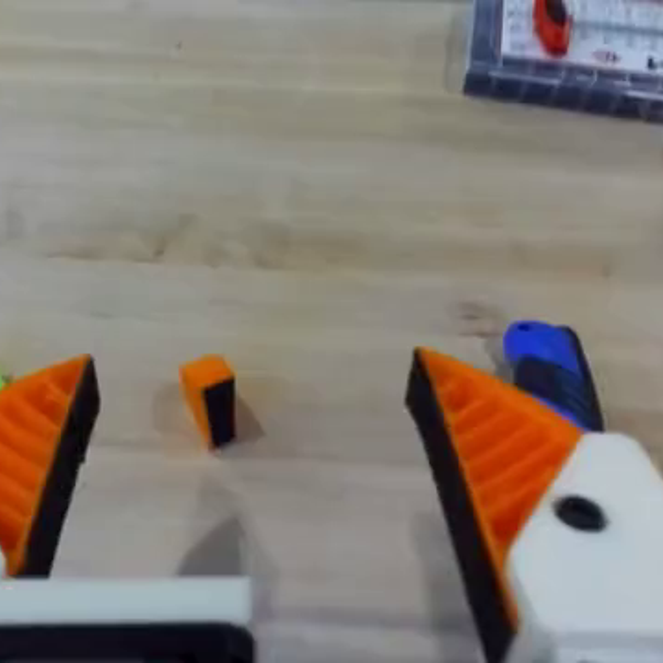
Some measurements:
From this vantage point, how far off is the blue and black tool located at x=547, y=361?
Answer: 39.8 centimeters
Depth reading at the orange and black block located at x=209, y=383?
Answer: 33.3 centimeters
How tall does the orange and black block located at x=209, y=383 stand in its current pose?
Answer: 8.8 centimeters
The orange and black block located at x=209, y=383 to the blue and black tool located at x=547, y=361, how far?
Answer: 20.7 centimeters
